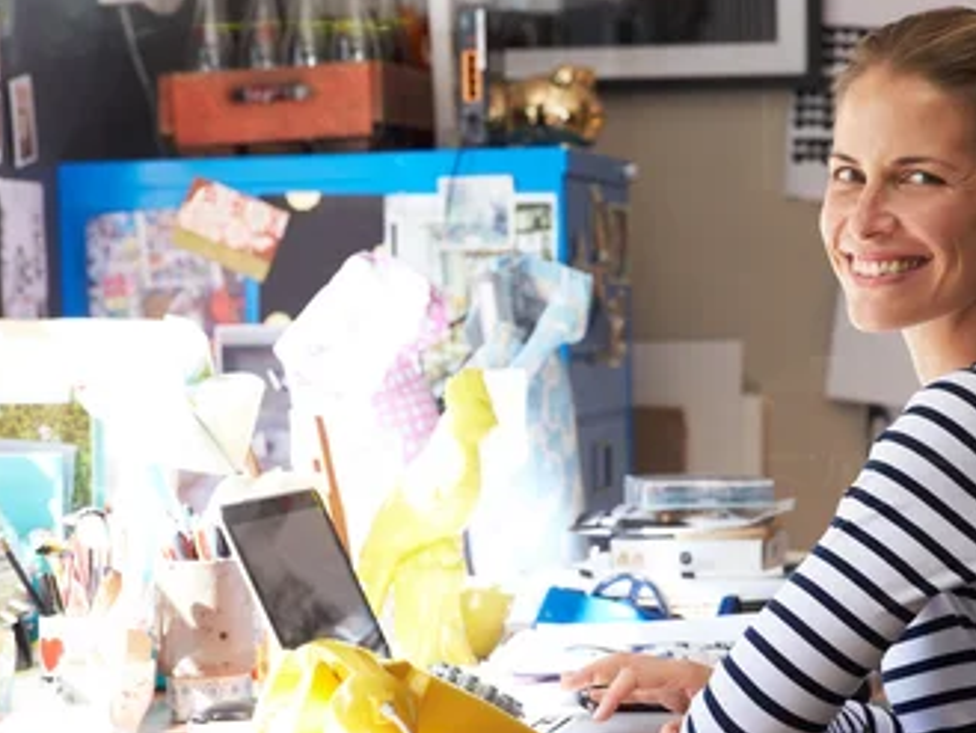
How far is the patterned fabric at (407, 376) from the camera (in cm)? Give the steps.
Edge pixels: (431, 284), (402, 466)
Physical size: about 21.4 cm
Size in the image = sqrt((431 - 402)^2 + (466 - 284)^2) = 184 px
Focal length: about 2450 px
Depth = focal length * physical size / size in the image = 2450 * 21.4 / 184 = 284.9 cm
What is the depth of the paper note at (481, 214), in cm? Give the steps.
Edge pixels: (477, 175), (478, 252)
Physical size: about 10.7 cm
Size in the image = sqrt((478 - 477)^2 + (252 - 175)^2) = 77 px
Depth = focal length * physical size / size in the image = 2450 * 10.7 / 77 = 340.5 cm
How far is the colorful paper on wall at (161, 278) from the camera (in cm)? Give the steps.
Edge pixels: (85, 261), (258, 285)
Physical size: about 25.1 cm
Size in the image = sqrt((258 - 85)^2 + (285 - 261)^2) = 175 px
Depth = focal length * physical size / size in the image = 2450 * 25.1 / 175 = 351.4 cm
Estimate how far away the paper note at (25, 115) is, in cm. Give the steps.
Edge pixels: (21, 74), (28, 166)
Physical size: about 13.0 cm
Size in the image = sqrt((28 - 21)^2 + (166 - 74)^2) = 92 px
Depth = focal length * physical size / size in the image = 2450 * 13.0 / 92 = 346.2 cm
